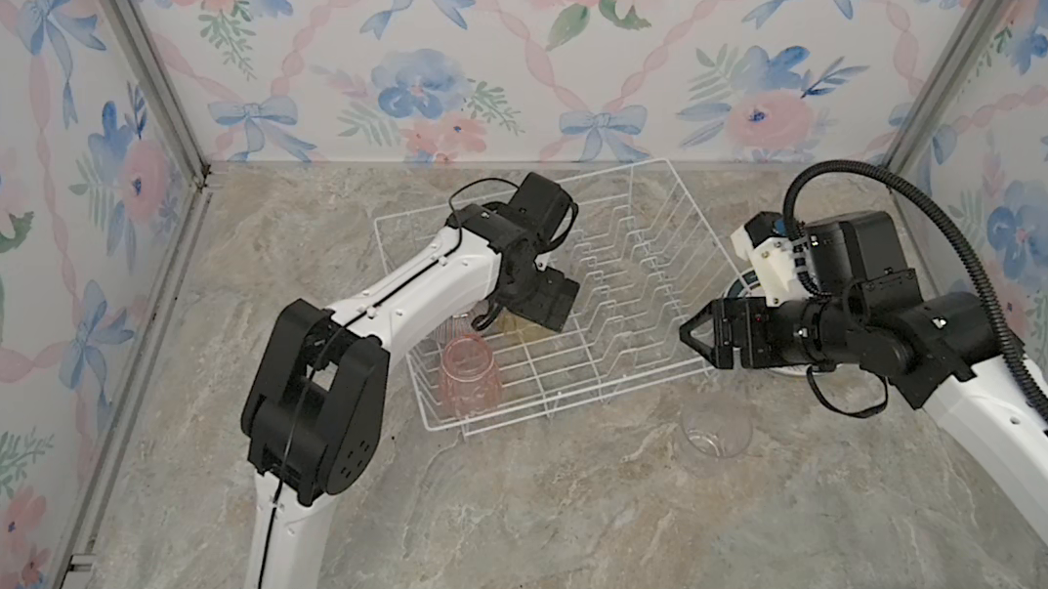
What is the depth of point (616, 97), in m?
1.164
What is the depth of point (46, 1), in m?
0.876
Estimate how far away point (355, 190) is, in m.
1.201
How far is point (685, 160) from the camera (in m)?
1.257
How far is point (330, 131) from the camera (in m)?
1.210
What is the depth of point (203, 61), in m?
1.104
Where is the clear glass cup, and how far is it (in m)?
(713, 439), 0.925 m
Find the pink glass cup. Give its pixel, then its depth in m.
(470, 383), 0.871 m
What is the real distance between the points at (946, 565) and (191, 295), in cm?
103.2
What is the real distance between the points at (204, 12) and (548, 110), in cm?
53.1
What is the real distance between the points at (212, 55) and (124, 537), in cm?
67.2
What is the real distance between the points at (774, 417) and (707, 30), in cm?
55.1
